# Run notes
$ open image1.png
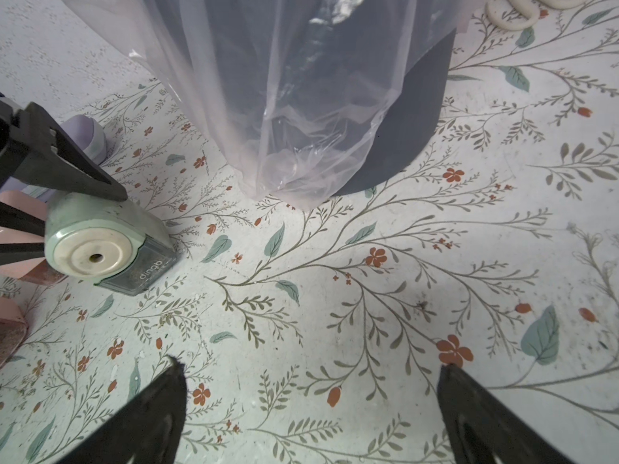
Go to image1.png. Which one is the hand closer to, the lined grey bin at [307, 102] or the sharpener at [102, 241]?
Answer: The answer is the lined grey bin.
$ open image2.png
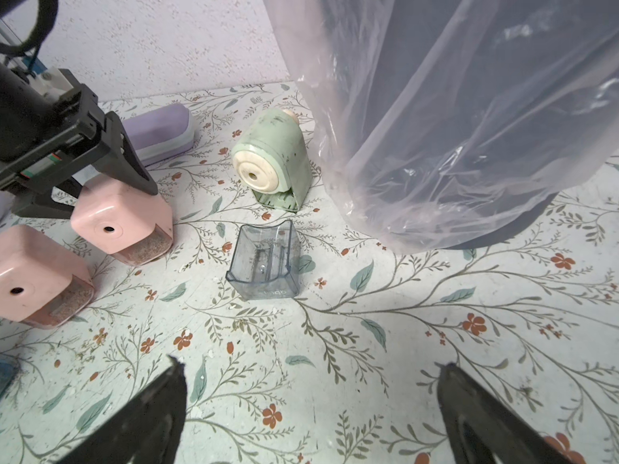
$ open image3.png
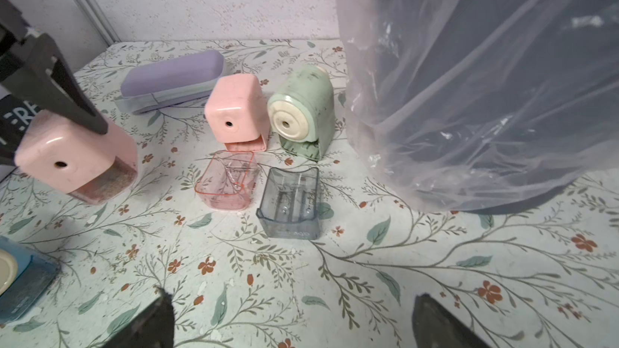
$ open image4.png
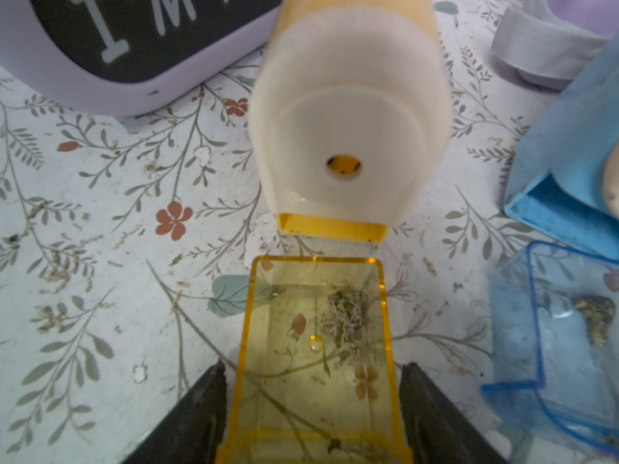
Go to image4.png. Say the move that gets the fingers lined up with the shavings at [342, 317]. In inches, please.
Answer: That's 0.4 inches right and 0.4 inches up.
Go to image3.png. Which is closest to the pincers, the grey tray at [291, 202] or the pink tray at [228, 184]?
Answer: the grey tray
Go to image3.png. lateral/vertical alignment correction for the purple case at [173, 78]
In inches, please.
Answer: Shift it 8.0 inches left and 1.2 inches up.
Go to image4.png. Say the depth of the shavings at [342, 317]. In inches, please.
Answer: 4.3 inches or so.
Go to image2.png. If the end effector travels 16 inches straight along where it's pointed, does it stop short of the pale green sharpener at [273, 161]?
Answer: no
